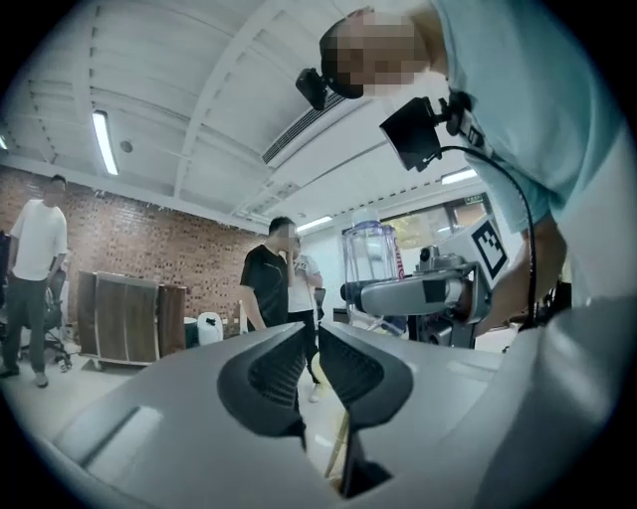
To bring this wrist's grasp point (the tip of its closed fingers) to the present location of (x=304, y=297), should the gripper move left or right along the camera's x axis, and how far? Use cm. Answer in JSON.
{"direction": "left", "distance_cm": 14.2}

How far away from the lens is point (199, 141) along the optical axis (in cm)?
147.7

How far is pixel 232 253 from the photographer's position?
3.129m

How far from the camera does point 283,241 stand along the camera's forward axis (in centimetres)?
103.8

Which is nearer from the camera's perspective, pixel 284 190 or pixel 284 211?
pixel 284 190

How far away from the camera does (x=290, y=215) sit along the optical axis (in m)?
3.899

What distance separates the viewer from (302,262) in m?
1.528

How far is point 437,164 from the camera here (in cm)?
196.9

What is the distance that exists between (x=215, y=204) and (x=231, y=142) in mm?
1805

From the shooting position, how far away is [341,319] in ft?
7.841

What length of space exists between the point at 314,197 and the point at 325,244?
60.94 inches

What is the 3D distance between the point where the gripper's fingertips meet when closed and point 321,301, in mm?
3505

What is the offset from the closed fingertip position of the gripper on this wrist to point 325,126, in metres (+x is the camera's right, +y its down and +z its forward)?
(0.083, -1.388, 1.191)

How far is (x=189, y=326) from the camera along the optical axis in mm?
1756

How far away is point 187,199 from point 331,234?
366.7 centimetres

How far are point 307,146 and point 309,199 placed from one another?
66.57 inches

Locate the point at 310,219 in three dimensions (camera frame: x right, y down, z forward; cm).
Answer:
(-20.8, -96.4, 420.2)

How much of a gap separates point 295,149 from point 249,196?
1.214 meters

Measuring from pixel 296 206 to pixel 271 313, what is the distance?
2.988m

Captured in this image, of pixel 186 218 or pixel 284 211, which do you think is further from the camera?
pixel 284 211

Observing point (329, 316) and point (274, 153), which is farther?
point (329, 316)

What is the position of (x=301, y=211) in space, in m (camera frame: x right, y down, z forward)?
(-0.412, -1.057, 3.696)

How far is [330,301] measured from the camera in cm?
388.4

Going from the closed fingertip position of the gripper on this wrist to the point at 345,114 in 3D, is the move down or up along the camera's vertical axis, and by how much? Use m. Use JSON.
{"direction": "up", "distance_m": 1.430}

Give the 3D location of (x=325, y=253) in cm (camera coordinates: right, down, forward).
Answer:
(24.7, 0.6, 425.8)

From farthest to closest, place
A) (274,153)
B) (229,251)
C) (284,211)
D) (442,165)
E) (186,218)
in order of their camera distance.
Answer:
(284,211) > (229,251) > (186,218) > (442,165) > (274,153)

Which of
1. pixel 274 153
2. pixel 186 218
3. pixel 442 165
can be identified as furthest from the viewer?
pixel 186 218
